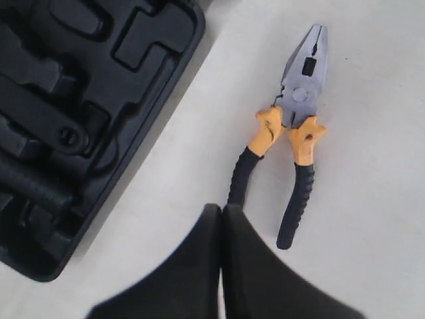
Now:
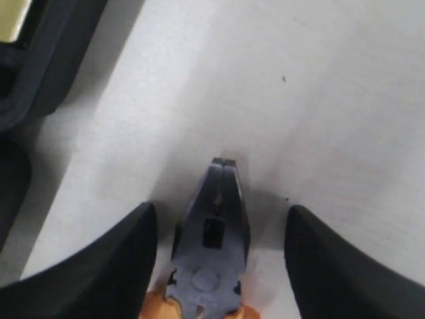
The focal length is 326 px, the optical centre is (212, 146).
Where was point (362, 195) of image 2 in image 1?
[390, 58]
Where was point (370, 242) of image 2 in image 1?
[390, 88]
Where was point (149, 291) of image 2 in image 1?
[257, 112]
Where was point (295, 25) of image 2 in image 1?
out of view
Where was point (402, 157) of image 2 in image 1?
[415, 36]
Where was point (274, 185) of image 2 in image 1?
[340, 49]
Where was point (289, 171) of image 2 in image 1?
[350, 41]
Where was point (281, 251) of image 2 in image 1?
[339, 90]
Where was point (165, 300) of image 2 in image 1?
[274, 107]
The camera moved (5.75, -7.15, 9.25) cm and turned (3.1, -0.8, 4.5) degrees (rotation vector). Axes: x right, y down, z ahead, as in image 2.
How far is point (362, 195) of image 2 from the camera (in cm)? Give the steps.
Match in image 1: (390, 58)
Lens distortion: small
With the camera's turn undone = (390, 58) rotated by (-3.1, 0.8, -4.5) degrees = (387, 62)
Shift in y = 62 − 195 = -133 px
Pixels from centre = 62 − 146 = -84 px
Depth = (focal length × move down − pixels from centre × move ahead) ÷ shift = (326 × (-7.15) − (-84) × 9.25) ÷ (-133) = (-2330.9 − (-777)) ÷ (-133) = -1553.9 ÷ (-133) = 11.7 cm
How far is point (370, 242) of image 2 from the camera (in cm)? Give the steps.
Match in image 1: (390, 88)
Lens distortion: small
With the camera's turn undone = (390, 88) rotated by (-3.1, 0.8, -4.5) degrees = (390, 92)
Shift in y = 92 − 242 = -150 px
Pixels from centre = 92 − 146 = -54 px
Depth = (focal length × move down − pixels from centre × move ahead) ÷ shift = (326 × (-7.15) − (-54) × 9.25) ÷ (-150) = (-2330.9 − (-499.5)) ÷ (-150) = -1831.4 ÷ (-150) = 12.2 cm
